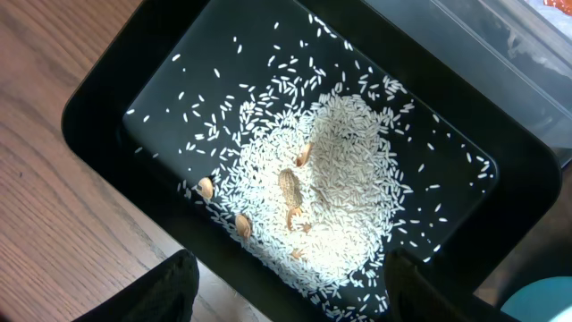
For alignment with the black tray @ <99, 106>, would you move the gripper left or right?
left
pointing line of jaws within 2.4 centimetres of the rice @ <344, 179>
no
what's the forward distance to the black tray @ <99, 106> from the fingertips along the approach axis
Answer in centimetres. No need to be exact. Spell it out.
thirteen centimetres
